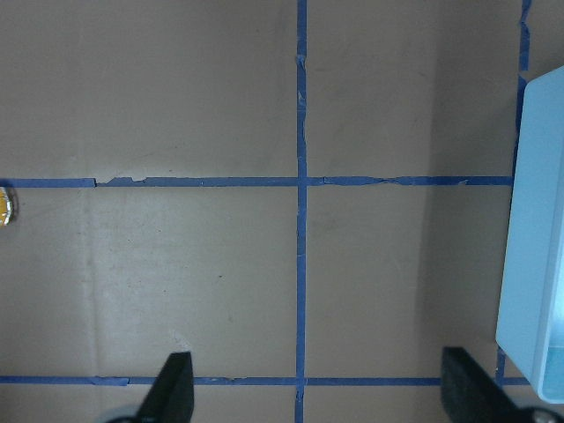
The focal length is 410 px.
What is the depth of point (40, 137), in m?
0.45
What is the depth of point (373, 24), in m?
0.43
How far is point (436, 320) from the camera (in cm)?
47.5
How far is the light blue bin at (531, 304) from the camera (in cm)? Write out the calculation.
Actual size ~ 30.1 cm
Edges: (530, 83), (530, 382)
Size in the image = 382 - 83 = 299 px
Distance from the camera = focal length * actual size / size in the image = 410 * 30.1 / 299 = 41.3 cm
